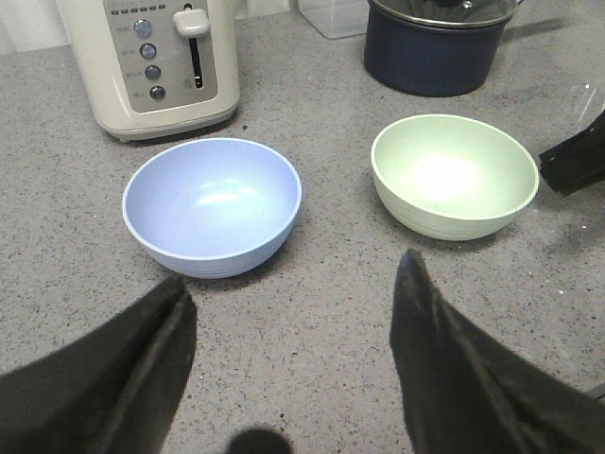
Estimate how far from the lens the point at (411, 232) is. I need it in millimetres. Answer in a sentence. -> It's roughly 402 millimeters from the lens.
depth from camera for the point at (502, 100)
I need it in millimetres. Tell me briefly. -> Approximately 550 millimeters.
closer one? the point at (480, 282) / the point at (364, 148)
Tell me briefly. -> The point at (480, 282), it seems.
